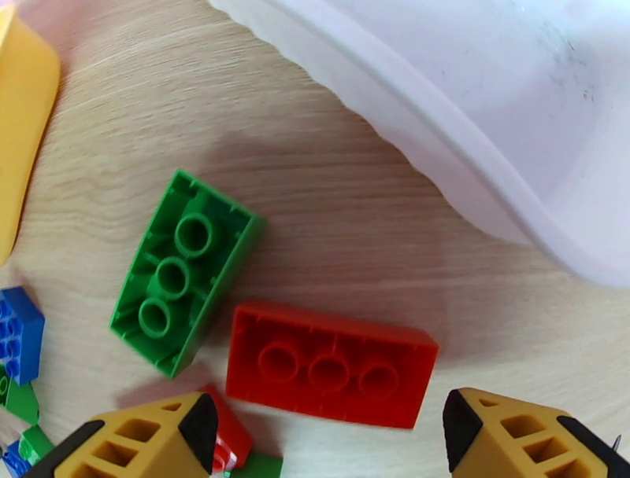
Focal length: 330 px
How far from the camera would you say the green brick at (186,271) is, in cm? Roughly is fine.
10 cm

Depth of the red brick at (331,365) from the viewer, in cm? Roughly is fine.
10 cm

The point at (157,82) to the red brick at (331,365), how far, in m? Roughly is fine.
0.13 m

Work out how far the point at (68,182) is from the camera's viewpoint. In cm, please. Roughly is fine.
12 cm

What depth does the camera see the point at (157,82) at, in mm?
117 mm

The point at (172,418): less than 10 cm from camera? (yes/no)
Yes

